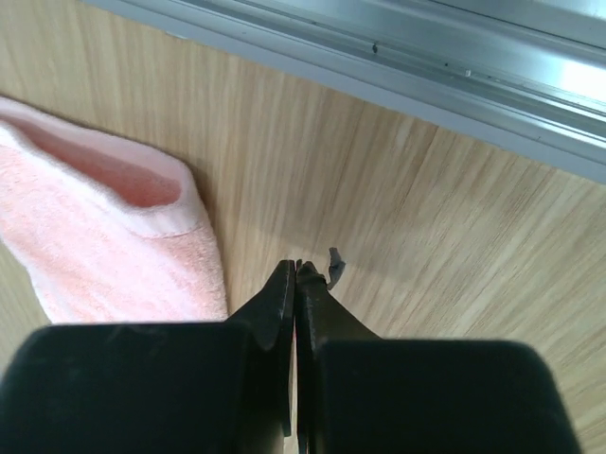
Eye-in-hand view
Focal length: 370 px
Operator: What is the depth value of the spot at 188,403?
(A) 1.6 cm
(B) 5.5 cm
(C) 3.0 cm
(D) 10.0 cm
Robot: C
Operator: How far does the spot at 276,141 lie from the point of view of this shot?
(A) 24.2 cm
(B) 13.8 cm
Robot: B
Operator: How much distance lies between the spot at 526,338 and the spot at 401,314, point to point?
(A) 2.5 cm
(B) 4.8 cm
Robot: B
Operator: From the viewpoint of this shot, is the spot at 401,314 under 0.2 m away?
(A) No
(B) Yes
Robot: B
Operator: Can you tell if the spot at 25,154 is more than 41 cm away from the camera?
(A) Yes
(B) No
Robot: B
